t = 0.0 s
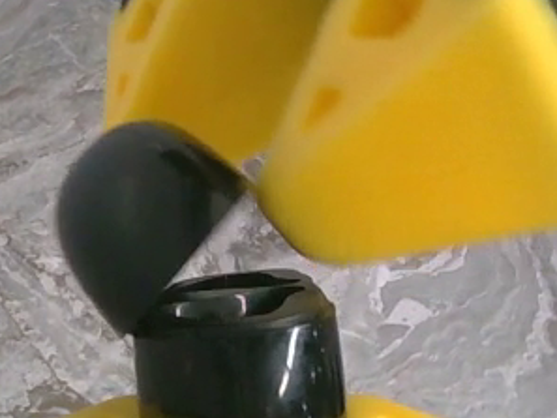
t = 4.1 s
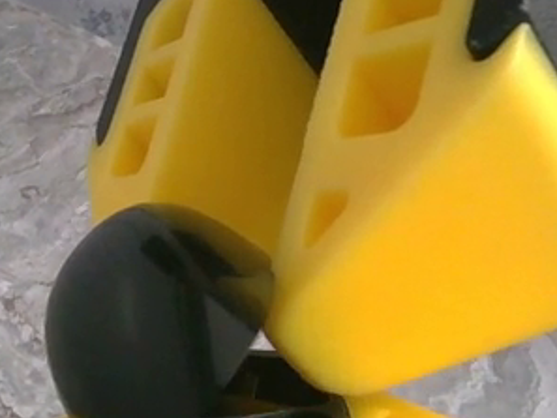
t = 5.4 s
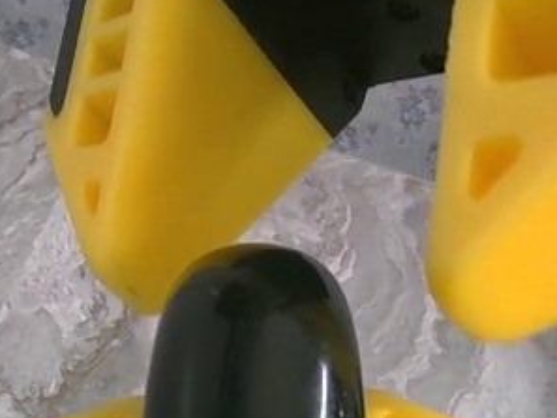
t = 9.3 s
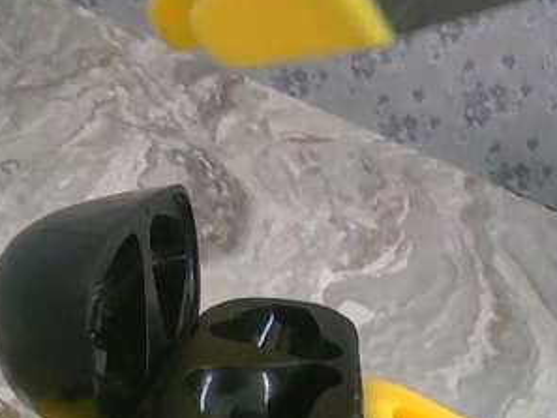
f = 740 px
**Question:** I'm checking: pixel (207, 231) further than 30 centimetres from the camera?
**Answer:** yes

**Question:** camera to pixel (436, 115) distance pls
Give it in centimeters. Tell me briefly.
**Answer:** Around 71.9 centimetres.

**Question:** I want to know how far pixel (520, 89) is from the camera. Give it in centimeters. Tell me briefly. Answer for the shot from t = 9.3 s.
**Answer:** 68.7 centimetres from the camera.

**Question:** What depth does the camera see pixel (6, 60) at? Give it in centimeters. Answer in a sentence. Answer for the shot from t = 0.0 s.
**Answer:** I'd estimate 55.5 centimetres.

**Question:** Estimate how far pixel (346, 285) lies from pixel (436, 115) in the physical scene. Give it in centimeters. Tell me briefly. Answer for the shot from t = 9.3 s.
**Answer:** Just about 29.3 centimetres.

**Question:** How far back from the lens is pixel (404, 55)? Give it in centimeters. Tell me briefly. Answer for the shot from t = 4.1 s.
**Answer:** Looks like 6.9 centimetres.

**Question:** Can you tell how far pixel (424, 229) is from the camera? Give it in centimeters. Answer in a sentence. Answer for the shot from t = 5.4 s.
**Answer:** I'd say 61.9 centimetres.

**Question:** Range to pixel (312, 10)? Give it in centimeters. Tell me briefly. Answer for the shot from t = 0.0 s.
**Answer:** Approximately 12.4 centimetres.

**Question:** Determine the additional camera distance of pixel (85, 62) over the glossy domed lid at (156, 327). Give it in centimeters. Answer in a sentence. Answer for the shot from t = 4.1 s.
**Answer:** Pixel (85, 62) is farther by 57.5 centimetres.

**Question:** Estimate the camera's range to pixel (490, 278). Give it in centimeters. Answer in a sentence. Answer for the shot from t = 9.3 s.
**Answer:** The depth is 54.6 centimetres.

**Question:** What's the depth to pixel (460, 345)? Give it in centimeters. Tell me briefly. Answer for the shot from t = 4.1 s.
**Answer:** 7.3 centimetres from the camera.

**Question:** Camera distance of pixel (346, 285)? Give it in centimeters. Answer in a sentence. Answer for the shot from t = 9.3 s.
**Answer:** I'd estimate 48.6 centimetres.

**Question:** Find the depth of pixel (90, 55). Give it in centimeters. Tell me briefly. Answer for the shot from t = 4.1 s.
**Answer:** Close to 64.7 centimetres.

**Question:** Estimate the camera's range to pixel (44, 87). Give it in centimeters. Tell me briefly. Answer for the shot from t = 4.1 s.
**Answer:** 58.5 centimetres from the camera.

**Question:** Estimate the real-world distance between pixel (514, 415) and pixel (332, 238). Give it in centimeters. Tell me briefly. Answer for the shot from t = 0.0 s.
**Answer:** About 40.1 centimetres apart.

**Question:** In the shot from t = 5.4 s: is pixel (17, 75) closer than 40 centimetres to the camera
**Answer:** no

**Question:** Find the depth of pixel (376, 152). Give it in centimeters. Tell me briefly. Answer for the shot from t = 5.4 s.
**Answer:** About 75.2 centimetres.

